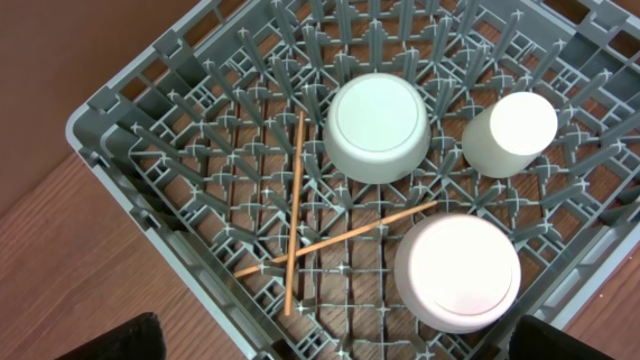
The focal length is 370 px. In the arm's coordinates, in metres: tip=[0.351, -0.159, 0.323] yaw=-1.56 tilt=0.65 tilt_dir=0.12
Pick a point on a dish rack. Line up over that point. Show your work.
Dish rack: at (179, 132)
Spot straight below the gripper: (360, 293)
Error right in the image ≈ -0.230 m
Error up in the image ≈ 0.196 m
Image right, in the arm's axes = (cos(yaw), sin(yaw)) = (cos(-1.56), sin(-1.56)) = (0.011, -1.000)
Image up, in the arm's axes = (-sin(yaw), cos(yaw)) = (1.000, 0.011)
Move = error right × image right + error up × image up = -0.230 × (0.011, -1.000) + 0.196 × (1.000, 0.011) = (0.193, 0.232) m
New position = tip + move = (0.351, -0.159) + (0.193, 0.232) = (0.544, 0.073) m
Distance to move = √(0.193² + 0.232²) = 0.302 m
Already lined up (within 0.02 m)? 0.302 ≥ 0.02, so no
